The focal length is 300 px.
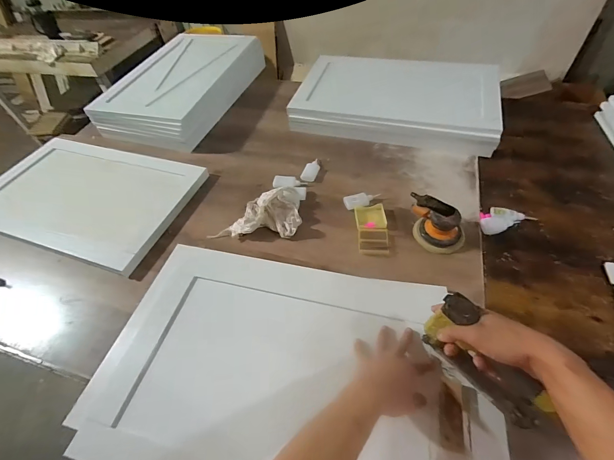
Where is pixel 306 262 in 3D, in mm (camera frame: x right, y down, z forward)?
(-2, 83, 762)

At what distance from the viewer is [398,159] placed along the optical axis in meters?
0.956

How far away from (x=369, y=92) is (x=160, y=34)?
193.7cm

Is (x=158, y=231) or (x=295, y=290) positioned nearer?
(x=295, y=290)

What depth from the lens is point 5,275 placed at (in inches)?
29.47

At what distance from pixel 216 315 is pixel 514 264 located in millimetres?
694

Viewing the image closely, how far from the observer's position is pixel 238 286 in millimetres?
634

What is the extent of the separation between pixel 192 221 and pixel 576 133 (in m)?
1.194

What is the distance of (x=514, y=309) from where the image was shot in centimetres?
61.8

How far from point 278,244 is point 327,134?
1.589ft

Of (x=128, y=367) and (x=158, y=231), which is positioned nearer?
(x=128, y=367)

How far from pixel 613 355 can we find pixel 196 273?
835 mm

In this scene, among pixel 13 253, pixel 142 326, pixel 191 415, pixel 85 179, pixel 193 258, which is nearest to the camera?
pixel 191 415

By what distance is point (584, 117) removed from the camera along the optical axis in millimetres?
1032

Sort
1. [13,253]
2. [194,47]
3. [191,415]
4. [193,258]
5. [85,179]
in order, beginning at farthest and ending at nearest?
[194,47] → [85,179] → [13,253] → [193,258] → [191,415]

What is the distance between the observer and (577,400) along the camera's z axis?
307 mm

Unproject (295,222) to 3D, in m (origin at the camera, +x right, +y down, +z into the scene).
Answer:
(-0.030, -0.019, 0.784)

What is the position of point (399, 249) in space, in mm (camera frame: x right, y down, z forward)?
(227, 48, 731)

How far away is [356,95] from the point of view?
1050mm

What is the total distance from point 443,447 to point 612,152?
39.63 inches

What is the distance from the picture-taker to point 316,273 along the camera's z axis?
641mm

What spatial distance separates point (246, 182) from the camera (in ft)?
3.060

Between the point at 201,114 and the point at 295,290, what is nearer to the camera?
the point at 295,290
